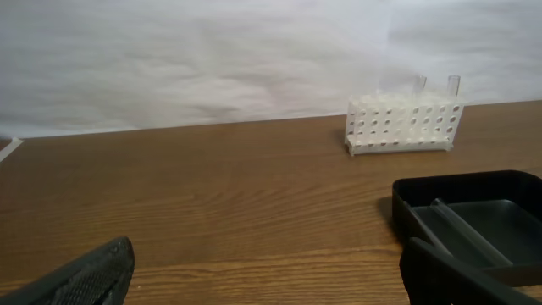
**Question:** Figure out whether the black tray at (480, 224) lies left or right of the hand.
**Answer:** right

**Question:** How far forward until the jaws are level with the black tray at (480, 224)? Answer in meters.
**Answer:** 0.194 m

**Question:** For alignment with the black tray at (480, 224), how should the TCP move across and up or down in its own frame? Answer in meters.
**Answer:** right: 0.256 m / down: 0.149 m

